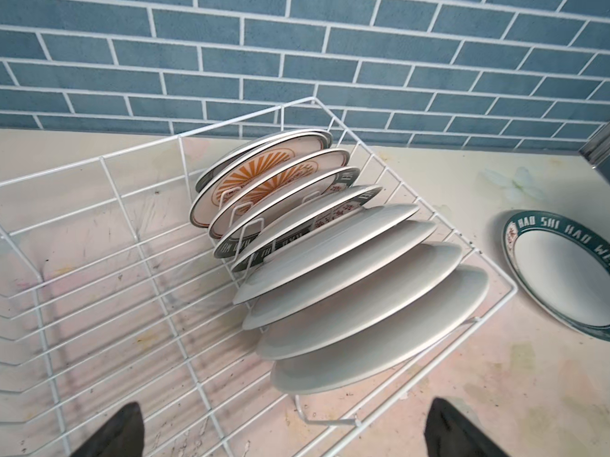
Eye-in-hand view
the top plate at (x=216, y=167) lateral displacement relative to the gripper	6.4 centimeters to the left
TCP approach offset of the dish rack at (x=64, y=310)	21.4 centimeters
side shift to align with the dish rack	23.9 centimeters to the left
wrist image vertical delta from the gripper axis to the top plate at (x=216, y=167)	0.4 centimeters up
